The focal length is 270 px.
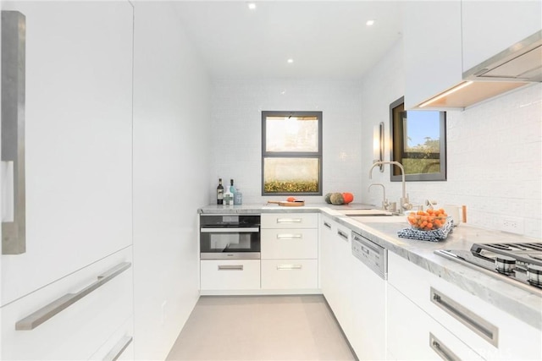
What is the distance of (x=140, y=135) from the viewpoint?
1521 millimetres

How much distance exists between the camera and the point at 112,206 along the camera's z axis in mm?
1205

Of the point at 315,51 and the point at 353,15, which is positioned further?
the point at 315,51

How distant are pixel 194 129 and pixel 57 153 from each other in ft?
6.34

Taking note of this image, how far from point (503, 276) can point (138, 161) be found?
5.24 feet

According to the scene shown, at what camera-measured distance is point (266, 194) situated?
12.1ft

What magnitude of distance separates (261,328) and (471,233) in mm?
1783

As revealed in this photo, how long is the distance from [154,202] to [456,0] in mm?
1932

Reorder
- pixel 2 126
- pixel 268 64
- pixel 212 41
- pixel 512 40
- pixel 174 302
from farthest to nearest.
pixel 268 64, pixel 212 41, pixel 174 302, pixel 512 40, pixel 2 126

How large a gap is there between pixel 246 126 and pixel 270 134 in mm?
351

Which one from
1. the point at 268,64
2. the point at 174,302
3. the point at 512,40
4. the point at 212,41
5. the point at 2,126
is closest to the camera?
the point at 2,126

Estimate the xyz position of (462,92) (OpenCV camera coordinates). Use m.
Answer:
(1.02, -0.47, 1.45)

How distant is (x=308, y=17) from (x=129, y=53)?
1.52 metres

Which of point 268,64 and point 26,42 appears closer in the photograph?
point 26,42

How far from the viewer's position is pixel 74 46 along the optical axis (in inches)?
37.1

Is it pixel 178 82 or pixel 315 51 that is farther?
pixel 315 51

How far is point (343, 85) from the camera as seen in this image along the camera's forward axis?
3.71 metres

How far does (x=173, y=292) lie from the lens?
2111 millimetres

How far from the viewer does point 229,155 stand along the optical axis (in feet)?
12.0

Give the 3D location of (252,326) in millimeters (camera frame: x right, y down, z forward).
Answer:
(-160, 1288, 2406)

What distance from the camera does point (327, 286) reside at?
2688 millimetres

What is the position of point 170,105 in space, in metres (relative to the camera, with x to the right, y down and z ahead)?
(-0.76, -0.57, 2.06)

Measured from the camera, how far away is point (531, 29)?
910mm
